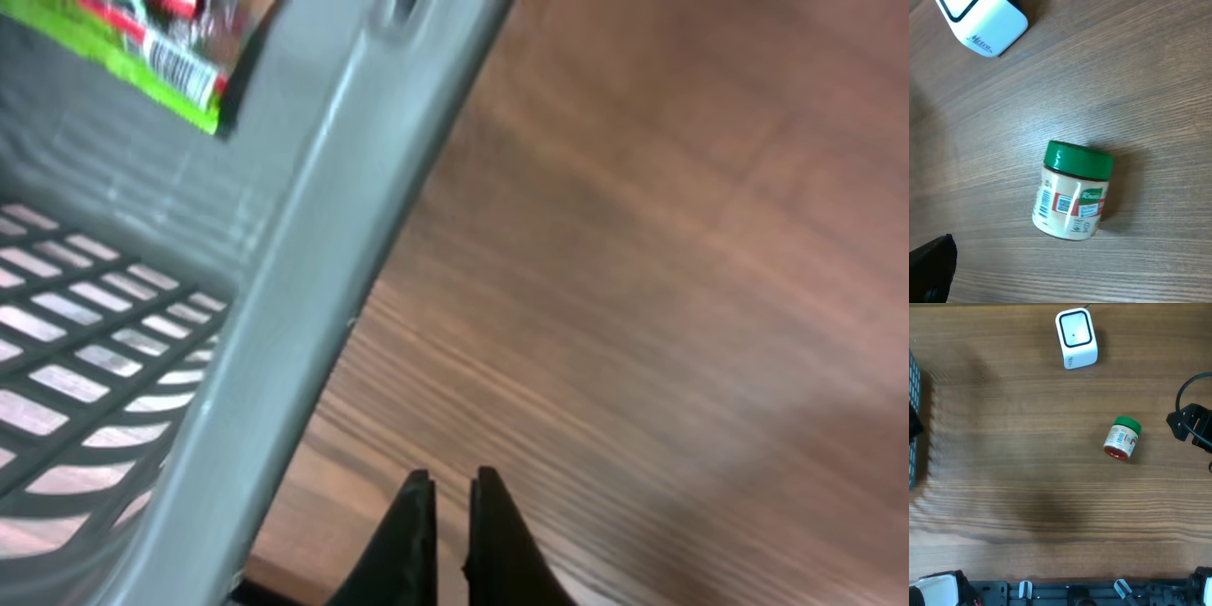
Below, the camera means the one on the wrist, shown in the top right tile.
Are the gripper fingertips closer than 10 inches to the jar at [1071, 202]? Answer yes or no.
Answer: Yes.
